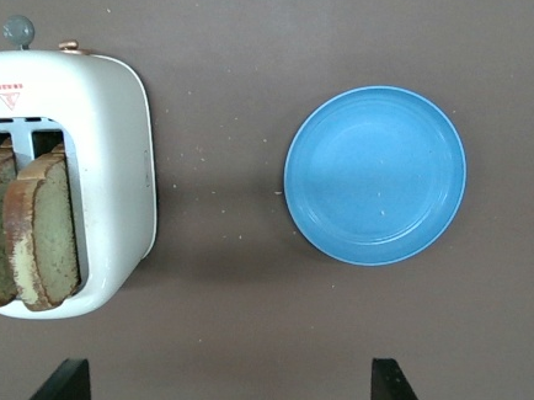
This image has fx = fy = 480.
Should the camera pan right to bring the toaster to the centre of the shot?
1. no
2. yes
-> 1. no
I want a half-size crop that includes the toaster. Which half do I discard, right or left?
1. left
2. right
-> 2. right
